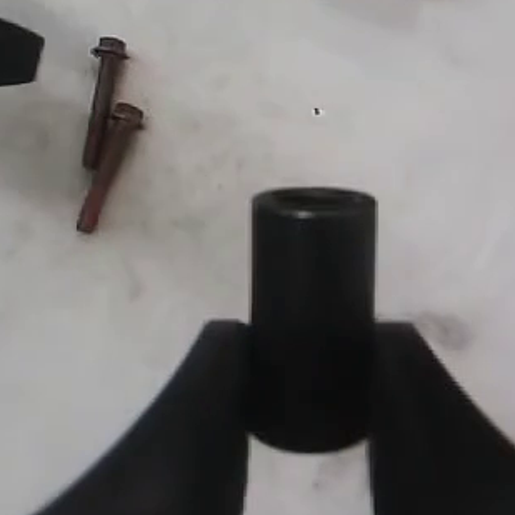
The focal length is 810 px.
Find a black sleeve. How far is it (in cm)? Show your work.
Position in the image: (312, 292)
Opposite edges: (250, 318), (374, 321)
Size in the image = √((374 - 250)² + (321 - 318)²) = 124 px
Physical size ≈ 1.7 cm
Depth = focal length · physical size / size in the image = 810 · 1.7 / 124 = 11.1 cm
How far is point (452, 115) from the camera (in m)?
0.493
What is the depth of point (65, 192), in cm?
45.1
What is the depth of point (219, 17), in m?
0.490
